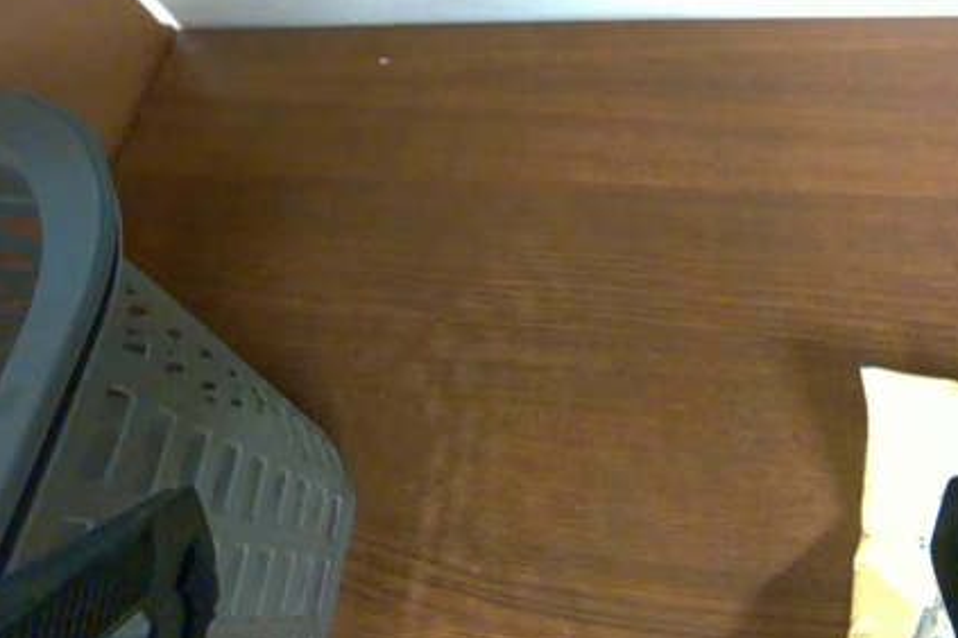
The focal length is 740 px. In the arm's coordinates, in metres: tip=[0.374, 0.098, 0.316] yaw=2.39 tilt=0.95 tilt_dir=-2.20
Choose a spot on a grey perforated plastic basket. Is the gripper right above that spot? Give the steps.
Grey perforated plastic basket: pixel (55, 399)
Spot straight below the gripper: (680, 618)
Error right in the picture ~ -0.128 m
Error up in the picture ~ 0.035 m
Picture right, in the arm's axes = (cos(yaw), sin(yaw)) = (cos(2.39), sin(2.39)) = (-0.731, 0.683)
Picture up, in the arm's axes = (-sin(yaw), cos(yaw)) = (-0.683, -0.731)
Move = error right * picture right + error up * picture up = -0.128 * (-0.731, 0.683) + 0.035 * (-0.683, -0.731) = (0.070, -0.113) m
New position = tip + move = (0.374, 0.098) + (0.070, -0.113) = (0.444, -0.015) m
Distance to move = sqrt(0.070**2 + (-0.113)**2) = 0.133 m
Lined up (within 0.02 m)? 0.133 >= 0.02, so no
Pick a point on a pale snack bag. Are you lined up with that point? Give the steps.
Pale snack bag: pixel (950, 430)
Spot straight below the gripper: (680, 618)
Error right in the picture ~ 0.136 m
Error up in the picture ~ 0.080 m
Picture right, in the arm's axes = (cos(yaw), sin(yaw)) = (cos(2.39), sin(2.39)) = (-0.731, 0.683)
Picture up, in the arm's axes = (-sin(yaw), cos(yaw)) = (-0.683, -0.731)
Move = error right * picture right + error up * picture up = 0.136 * (-0.731, 0.683) + 0.080 * (-0.683, -0.731) = (-0.154, 0.034) m
New position = tip + move = (0.374, 0.098) + (-0.154, 0.034) = (0.220, 0.132) m
Distance to move = sqrt((-0.154)**2 + 0.034**2) = 0.158 m
Lined up (within 0.02 m)? 0.158 >= 0.02, so no
